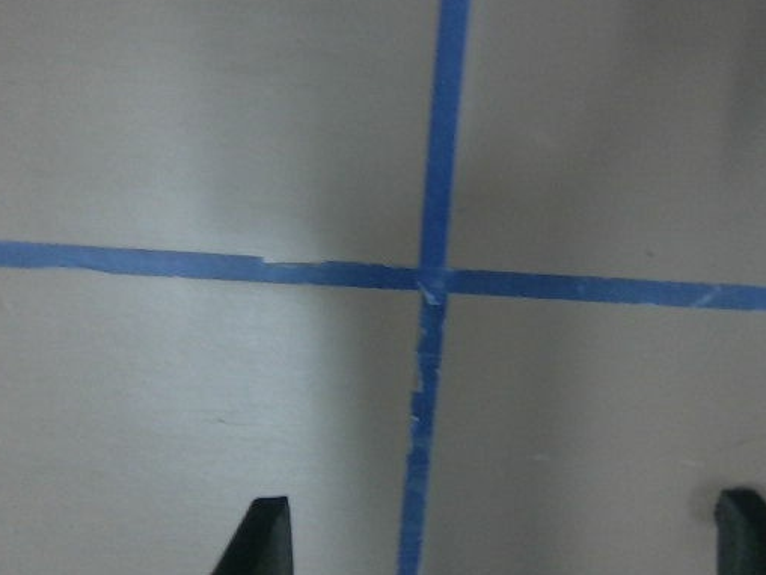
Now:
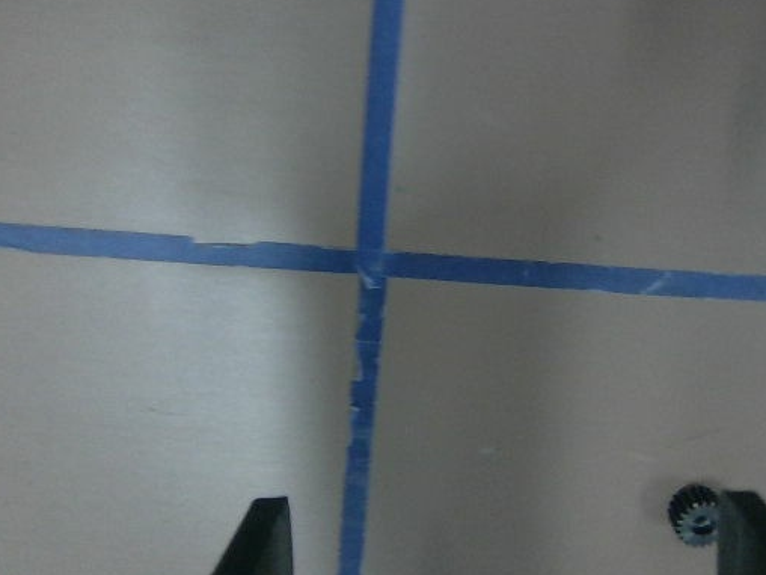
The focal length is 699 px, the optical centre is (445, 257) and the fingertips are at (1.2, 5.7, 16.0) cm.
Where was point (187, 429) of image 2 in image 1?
[255, 439]
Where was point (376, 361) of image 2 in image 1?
[436, 373]
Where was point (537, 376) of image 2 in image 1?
[590, 386]
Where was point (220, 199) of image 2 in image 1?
[290, 222]
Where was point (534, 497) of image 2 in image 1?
[586, 501]
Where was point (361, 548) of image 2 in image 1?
[418, 551]
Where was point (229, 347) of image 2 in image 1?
[298, 361]
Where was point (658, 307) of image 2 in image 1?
[706, 319]
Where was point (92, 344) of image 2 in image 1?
[165, 359]
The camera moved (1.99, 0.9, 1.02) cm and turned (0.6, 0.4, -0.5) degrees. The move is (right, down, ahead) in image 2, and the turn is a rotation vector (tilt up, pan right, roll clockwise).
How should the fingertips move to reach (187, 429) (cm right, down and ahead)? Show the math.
Same point in image 1: (255, 439)
Lens distortion: small
Without the rotation = (255, 439) rotated by (-0.6, -0.4, 0.5) degrees = (248, 446)
Parallax in x = 248 − 187 = 61 px
Pixels from centre = 248 − 445 = -197 px
Depth = (focal length × move right − pixels from centre × move ahead) ÷ parallax = (699 × 1.99 − (-197) × 1.02) ÷ 61 = (1391.01 − (-200.94)) ÷ 61 = 1591.95 ÷ 61 = 26.1 cm
Right of the camera = (x − centre x) × depth ÷ focal length = (187 − 445) × 26.1 ÷ 699 = -9.6 cm
Down from the camera = (y − centre y) × depth ÷ focal length = (429 − 257) × 26.1 ÷ 699 = 6.4 cm
From the fingertips = (right, down, depth) − fingertips = (-9.6, 6.4, 26.1) − (1.2, 5.7, 16.0) = (-10.8, 0.7, 10.1) cm
Would the fingertips close on that exact spot? no
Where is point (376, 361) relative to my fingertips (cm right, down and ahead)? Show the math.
Same point in image 1: (436, 373)
Lens distortion: small
Without the rotation = (436, 373) rotated by (-0.6, -0.4, 0.5) degrees = (430, 380)
Parallax in x = 430 − 376 = 54 px
Pixels from centre = 430 − 445 = -15 px
Depth = (focal length × move right − pixels from centre × move ahead) ÷ parallax = (699 × 1.99 − (-15) × 1.02) ÷ 54 = (1391.01 − (-15.3)) ÷ 54 = 1406.31 ÷ 54 = 26.0 cm
Right of the camera = (x − centre x) × depth ÷ focal length = (376 − 445) × 26.0 ÷ 699 = -2.6 cm
Down from the camera = (y − centre y) × depth ÷ focal length = (361 − 257) × 26.0 ÷ 699 = 3.9 cm
From the fingertips = (right, down, depth) − fingertips = (-2.6, 3.9, 26.0) − (1.2, 5.7, 16.0) = (-3.8, -1.8, 10.0) cm
Would the fingertips close on that exact spot? no
